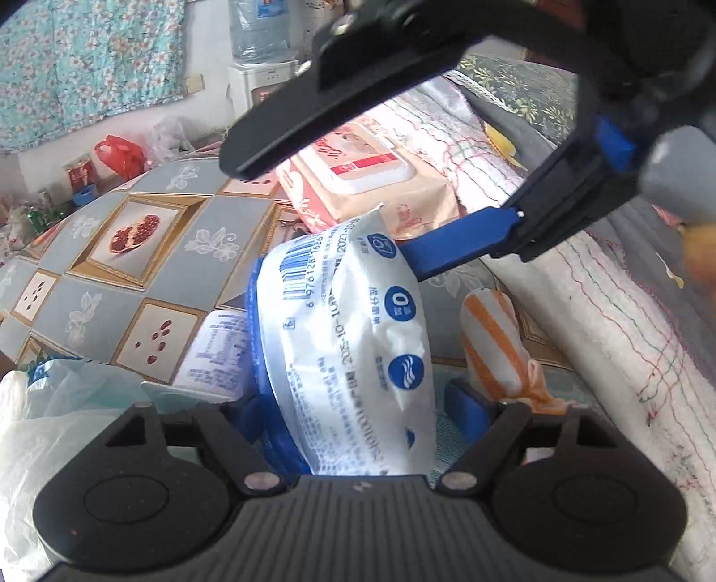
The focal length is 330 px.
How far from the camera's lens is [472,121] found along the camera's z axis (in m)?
0.274

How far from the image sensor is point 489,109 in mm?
373

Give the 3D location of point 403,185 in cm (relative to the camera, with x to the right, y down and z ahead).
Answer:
(3.0, -9.1, 23.7)

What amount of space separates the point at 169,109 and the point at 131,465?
1660mm

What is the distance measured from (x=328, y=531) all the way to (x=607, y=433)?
0.245 feet

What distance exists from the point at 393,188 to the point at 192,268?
0.557 ft

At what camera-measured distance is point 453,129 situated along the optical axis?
0.856 ft

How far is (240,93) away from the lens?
1148mm

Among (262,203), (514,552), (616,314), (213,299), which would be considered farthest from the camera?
(262,203)

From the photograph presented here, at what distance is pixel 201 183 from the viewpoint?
0.314 metres

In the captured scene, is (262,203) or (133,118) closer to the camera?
(262,203)

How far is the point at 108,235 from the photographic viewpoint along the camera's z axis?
26.4 centimetres

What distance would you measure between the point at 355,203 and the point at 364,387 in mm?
154

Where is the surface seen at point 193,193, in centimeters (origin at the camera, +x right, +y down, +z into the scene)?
(-17.8, -11.9, 30.5)

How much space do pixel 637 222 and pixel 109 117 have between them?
5.819 ft

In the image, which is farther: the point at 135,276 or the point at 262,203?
the point at 262,203

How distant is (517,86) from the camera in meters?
0.409

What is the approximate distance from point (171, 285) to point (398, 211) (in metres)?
0.184

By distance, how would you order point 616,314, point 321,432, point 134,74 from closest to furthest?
point 321,432, point 616,314, point 134,74

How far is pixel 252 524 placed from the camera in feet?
0.155

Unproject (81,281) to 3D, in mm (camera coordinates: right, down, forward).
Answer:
(-261, -24, 228)

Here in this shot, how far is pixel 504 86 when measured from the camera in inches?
15.80
